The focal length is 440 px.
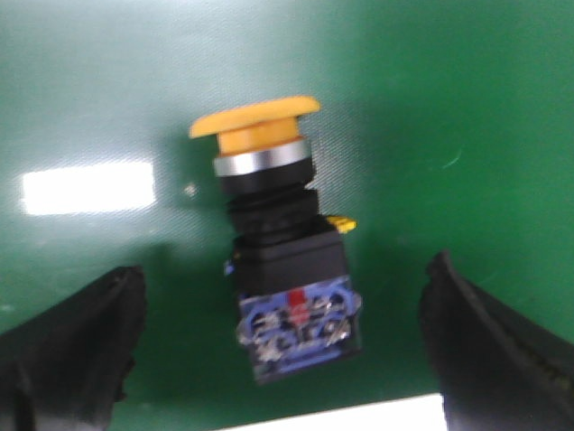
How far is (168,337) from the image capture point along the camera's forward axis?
0.154 m

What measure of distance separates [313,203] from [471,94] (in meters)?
0.080

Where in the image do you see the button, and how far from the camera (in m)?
[280,261], 0.118 m

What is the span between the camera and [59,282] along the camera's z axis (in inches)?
5.78

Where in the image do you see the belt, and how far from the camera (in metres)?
(450, 89), 0.157 metres

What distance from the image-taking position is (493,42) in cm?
15.8

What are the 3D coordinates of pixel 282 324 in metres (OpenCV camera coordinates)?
(-0.001, 0.029, 0.121)

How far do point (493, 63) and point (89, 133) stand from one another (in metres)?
0.141

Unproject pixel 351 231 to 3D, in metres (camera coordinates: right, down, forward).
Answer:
(0.023, 0.006, 0.158)

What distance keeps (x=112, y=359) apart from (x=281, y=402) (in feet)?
0.268

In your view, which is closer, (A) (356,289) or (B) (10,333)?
(B) (10,333)

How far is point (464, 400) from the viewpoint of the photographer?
0.092 m

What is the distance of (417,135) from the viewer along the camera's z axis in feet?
0.516

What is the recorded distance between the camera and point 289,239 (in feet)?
0.391

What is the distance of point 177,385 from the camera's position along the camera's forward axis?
0.156 m

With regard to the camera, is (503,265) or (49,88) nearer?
(49,88)

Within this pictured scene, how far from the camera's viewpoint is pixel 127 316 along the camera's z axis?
0.105 meters

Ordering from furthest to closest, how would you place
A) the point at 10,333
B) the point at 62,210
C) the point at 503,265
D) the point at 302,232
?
the point at 503,265
the point at 62,210
the point at 302,232
the point at 10,333

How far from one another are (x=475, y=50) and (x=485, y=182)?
0.047m
